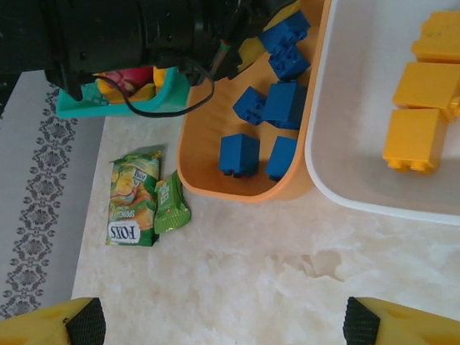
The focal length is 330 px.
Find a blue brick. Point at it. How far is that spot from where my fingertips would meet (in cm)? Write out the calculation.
Where the fingertips would meet: at (225, 314), depth ≈ 9.3 cm
Blue brick: at (238, 149), depth ≈ 35.2 cm
Ahead = object depth − fingertip depth = 35.2 − 9.3 = 25.9 cm
Right of the fingertips ≈ 1.6 cm
Down from the fingertips ≈ -7.9 cm
Distance = √(ahead² + right² + down²) = √(25.9² + 1.6² + (-7.9)²) = 27.1 cm
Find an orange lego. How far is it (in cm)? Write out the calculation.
Location: (417, 132)
Edge pixels: (409, 167), (421, 109)
Size in the image = √((421 − 409)² + (167 − 109)²) = 59 px
Physical size ≈ 4.2 cm
Distance = focal length × physical size ÷ size in the image = 330 × 4.2 ÷ 59 = 23.5 cm
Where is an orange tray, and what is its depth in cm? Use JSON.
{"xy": [215, 120], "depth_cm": 39.9}
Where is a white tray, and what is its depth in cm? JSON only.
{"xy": [376, 22], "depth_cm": 29.6}
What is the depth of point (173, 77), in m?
0.346
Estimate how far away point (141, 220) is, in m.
0.482
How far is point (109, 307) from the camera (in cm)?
53.9
